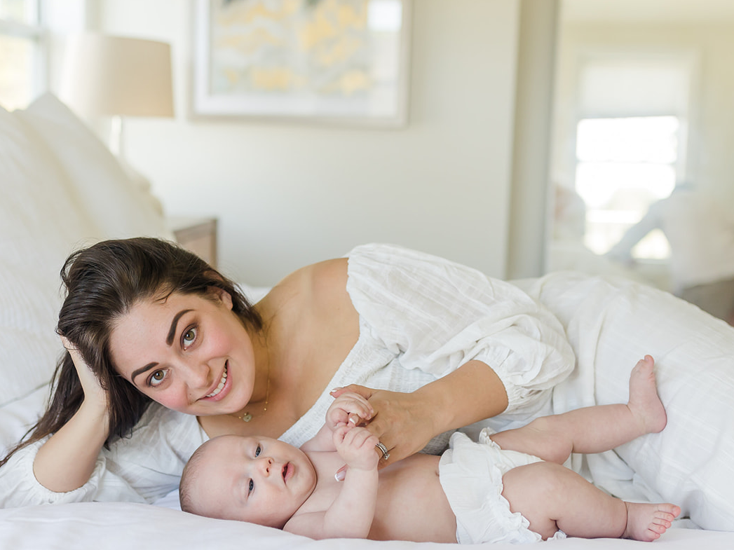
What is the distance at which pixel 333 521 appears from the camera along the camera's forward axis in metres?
1.01

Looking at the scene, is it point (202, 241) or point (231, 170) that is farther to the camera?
point (231, 170)

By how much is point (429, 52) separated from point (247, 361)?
2602 mm

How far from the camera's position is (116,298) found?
43.4 inches

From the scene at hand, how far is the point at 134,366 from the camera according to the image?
109cm

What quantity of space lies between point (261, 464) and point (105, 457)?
0.28 meters

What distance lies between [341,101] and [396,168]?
0.37 meters

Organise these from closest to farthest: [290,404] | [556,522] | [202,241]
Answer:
1. [556,522]
2. [290,404]
3. [202,241]

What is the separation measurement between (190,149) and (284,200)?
48 cm

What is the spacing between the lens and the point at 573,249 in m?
3.61

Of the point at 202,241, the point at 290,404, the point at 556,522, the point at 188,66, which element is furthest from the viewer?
the point at 188,66

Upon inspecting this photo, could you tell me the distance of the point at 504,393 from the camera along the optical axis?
122 centimetres

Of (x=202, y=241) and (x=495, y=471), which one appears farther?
(x=202, y=241)

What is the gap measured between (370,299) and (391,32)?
237cm

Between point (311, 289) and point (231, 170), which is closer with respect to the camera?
point (311, 289)

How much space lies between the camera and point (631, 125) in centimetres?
354

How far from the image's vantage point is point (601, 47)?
351 centimetres

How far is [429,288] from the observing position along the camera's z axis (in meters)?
1.38

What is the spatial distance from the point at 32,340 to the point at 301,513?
2.05 ft

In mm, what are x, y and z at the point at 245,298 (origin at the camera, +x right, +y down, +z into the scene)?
(-205, 40, 1379)

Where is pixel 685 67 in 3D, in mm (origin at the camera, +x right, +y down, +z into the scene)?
(1309, -853, 3486)

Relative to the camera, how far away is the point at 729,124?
347 cm

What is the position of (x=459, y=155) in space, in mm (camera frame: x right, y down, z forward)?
(392, -510, 3550)
